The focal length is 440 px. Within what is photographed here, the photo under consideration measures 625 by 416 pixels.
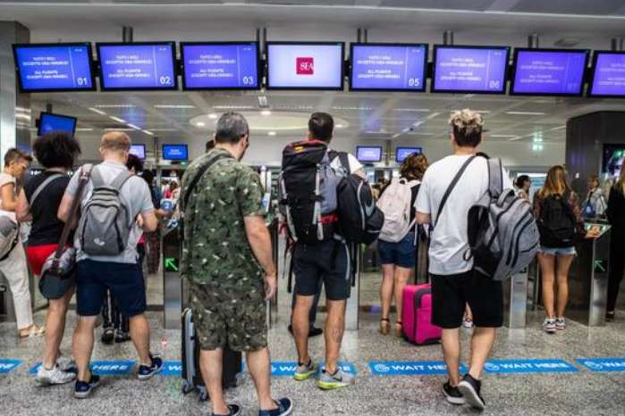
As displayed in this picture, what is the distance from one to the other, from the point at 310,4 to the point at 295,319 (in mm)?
3088

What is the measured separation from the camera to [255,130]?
45.9ft

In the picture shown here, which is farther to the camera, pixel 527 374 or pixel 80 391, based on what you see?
pixel 527 374

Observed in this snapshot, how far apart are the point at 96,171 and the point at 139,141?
42.8ft

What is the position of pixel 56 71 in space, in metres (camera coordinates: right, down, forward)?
(-2.64, -1.41, 4.56)

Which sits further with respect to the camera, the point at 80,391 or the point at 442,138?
the point at 442,138

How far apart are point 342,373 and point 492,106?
770 cm

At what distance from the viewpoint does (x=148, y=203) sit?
2.56 metres

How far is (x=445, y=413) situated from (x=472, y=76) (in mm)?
3592

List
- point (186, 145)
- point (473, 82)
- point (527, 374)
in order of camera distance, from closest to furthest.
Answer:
point (527, 374) → point (473, 82) → point (186, 145)

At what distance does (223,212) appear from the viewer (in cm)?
201

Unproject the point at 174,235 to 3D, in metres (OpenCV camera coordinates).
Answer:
(-1.21, 0.24, 3.86)

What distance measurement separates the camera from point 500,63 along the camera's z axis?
4.81 m

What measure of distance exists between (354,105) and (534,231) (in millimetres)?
7161

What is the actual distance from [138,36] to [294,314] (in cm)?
423

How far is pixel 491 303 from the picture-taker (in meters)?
2.40

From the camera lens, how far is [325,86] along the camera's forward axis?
186 inches

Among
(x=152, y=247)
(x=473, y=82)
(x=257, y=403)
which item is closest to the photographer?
(x=257, y=403)

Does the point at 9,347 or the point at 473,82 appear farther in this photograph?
the point at 473,82

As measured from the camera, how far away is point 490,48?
4.74 meters

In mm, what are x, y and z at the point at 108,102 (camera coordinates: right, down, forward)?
(-4039, -2096, 8752)

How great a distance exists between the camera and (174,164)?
46.7 ft

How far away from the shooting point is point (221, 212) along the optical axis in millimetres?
2009
